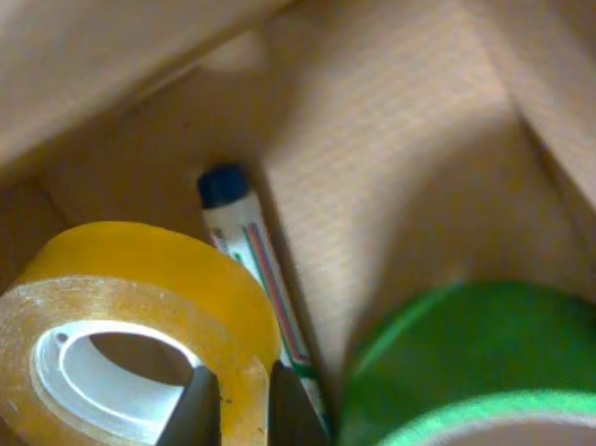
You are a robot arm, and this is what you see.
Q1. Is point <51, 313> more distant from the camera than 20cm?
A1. no

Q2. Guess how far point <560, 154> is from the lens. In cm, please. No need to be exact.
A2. Its depth is about 13cm.

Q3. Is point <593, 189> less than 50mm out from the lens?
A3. no

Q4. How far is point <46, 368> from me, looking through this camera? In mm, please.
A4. Roughly 102mm from the viewpoint.

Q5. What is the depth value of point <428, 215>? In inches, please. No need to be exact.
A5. Somewhere near 6in.

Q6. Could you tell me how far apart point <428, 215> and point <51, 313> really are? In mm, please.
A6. It comes to 101mm.

